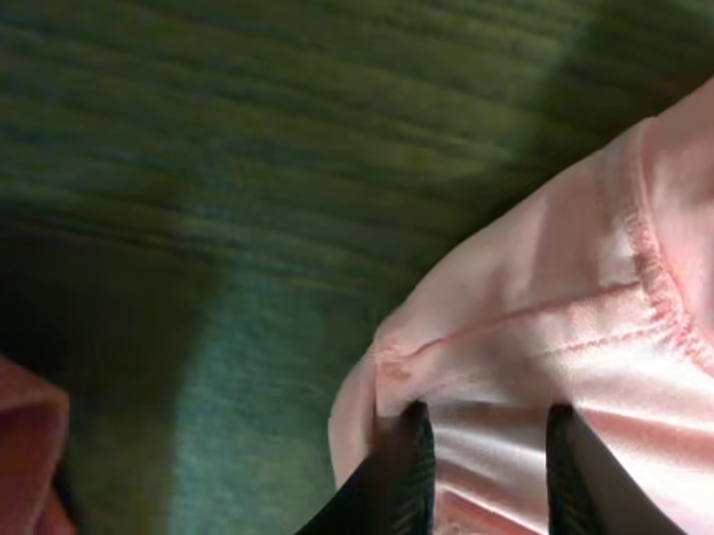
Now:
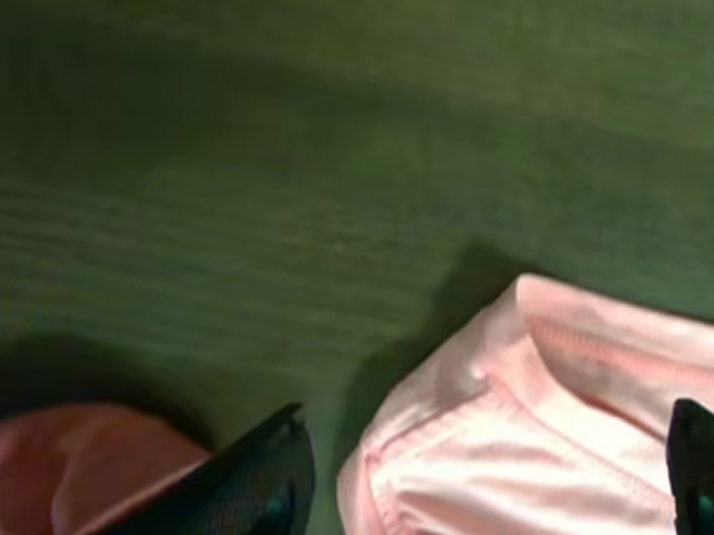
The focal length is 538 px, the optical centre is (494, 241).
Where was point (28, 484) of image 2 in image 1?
out of view
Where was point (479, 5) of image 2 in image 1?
out of view
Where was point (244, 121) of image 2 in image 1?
out of view
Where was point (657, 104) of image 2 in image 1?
out of view
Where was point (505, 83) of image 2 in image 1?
out of view
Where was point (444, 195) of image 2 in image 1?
out of view
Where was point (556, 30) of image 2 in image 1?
out of view
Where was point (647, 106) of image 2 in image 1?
out of view
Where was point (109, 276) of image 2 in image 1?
out of view
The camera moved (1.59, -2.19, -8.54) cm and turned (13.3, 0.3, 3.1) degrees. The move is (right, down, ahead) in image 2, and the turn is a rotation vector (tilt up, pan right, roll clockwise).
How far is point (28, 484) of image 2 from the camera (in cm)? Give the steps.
Match in image 1: out of view, so can't triangulate
Estimated depth ≈ 13.5 cm
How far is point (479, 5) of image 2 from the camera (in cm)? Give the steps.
Match in image 1: out of view, so can't triangulate
Estimated depth ≈ 18.2 cm
